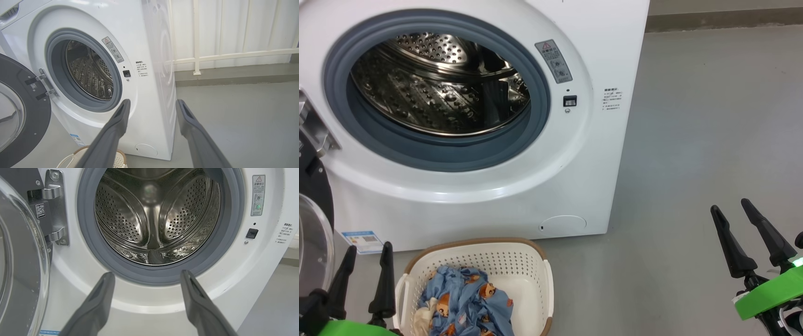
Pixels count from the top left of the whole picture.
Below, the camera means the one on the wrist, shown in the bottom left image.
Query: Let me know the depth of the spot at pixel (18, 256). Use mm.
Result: 195 mm
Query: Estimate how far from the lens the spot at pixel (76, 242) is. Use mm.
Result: 330 mm
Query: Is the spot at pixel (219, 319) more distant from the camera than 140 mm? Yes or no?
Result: no
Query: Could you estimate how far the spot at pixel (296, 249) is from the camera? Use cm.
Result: 129.0 cm
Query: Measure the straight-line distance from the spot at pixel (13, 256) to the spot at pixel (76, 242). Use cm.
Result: 13.7 cm
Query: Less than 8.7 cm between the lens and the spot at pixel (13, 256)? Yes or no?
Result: no
